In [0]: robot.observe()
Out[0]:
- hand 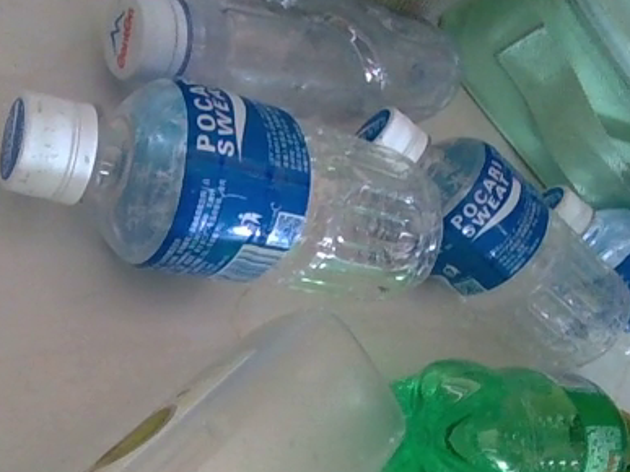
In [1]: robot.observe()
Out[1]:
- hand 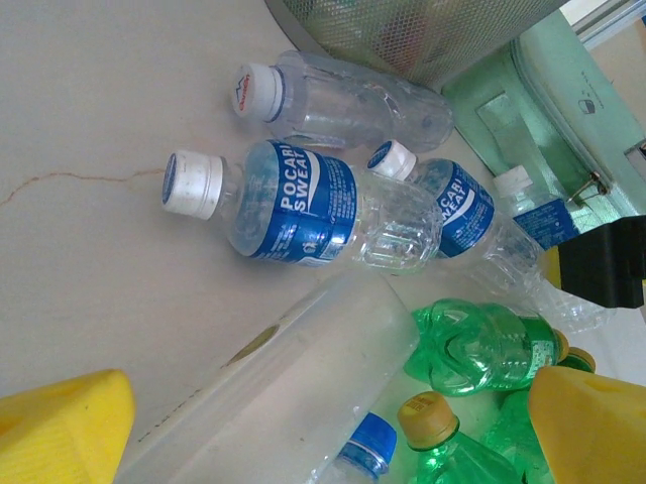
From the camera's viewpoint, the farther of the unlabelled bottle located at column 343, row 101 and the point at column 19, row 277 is the unlabelled bottle located at column 343, row 101.
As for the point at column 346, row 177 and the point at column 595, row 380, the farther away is the point at column 346, row 177.
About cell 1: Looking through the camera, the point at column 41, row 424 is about 6.8 cm away.
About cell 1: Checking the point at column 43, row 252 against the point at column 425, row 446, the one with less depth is the point at column 43, row 252.
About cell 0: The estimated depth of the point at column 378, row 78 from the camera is 29.2 cm.
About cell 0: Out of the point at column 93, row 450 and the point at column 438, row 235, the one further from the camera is the point at column 438, row 235.
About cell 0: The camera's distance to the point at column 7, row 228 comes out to 19.9 cm.
